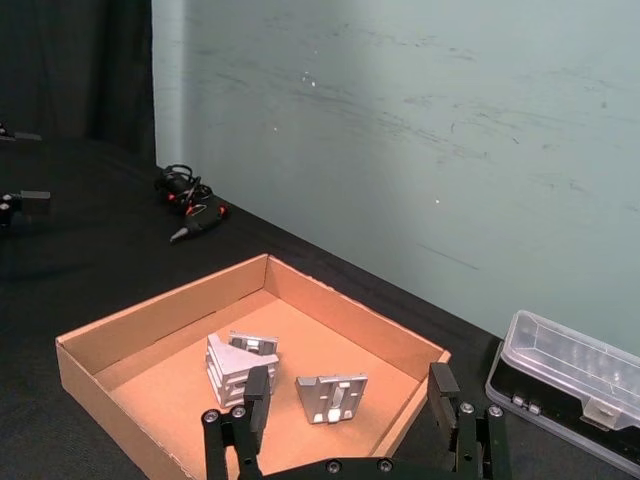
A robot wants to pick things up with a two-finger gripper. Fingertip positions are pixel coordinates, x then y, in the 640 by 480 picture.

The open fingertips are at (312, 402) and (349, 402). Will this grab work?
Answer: No

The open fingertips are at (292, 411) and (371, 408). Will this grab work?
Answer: Yes

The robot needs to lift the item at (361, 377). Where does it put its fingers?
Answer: [[289, 405], [370, 399]]

